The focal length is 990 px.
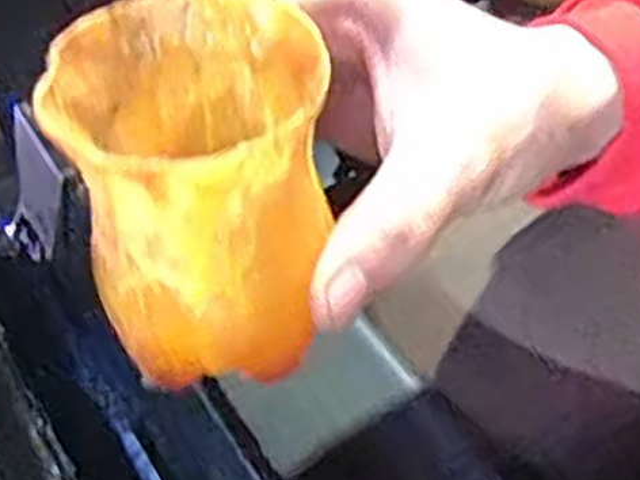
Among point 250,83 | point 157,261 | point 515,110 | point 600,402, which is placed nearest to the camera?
point 157,261

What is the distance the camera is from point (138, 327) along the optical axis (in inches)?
8.97

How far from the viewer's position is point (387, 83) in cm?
25.2

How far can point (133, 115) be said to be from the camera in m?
0.227

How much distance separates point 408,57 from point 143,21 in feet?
0.227

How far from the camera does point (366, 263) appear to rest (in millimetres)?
227

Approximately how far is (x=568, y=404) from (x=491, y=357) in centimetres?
3.2

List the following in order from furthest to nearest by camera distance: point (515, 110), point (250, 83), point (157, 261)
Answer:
point (515, 110) > point (250, 83) > point (157, 261)

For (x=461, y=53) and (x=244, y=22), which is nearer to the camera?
(x=244, y=22)

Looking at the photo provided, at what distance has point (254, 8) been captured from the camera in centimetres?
22.2

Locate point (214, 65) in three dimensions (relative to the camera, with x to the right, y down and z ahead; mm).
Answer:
(-24, -40, 231)

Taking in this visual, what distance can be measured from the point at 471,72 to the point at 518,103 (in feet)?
0.049

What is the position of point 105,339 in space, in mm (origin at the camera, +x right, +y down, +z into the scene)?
(-83, 38, 387)

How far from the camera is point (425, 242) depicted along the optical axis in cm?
23.4

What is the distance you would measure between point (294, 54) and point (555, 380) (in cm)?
18.6

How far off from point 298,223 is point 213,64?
0.042 meters

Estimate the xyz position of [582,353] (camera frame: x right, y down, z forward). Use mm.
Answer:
(95, 41, 354)

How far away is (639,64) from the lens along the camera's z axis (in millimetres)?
287

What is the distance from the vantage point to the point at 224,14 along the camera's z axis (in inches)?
8.86

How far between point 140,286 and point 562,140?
12.4cm

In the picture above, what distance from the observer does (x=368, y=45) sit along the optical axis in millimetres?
254

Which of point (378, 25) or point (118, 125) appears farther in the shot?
point (378, 25)

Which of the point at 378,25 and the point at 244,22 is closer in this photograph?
the point at 244,22
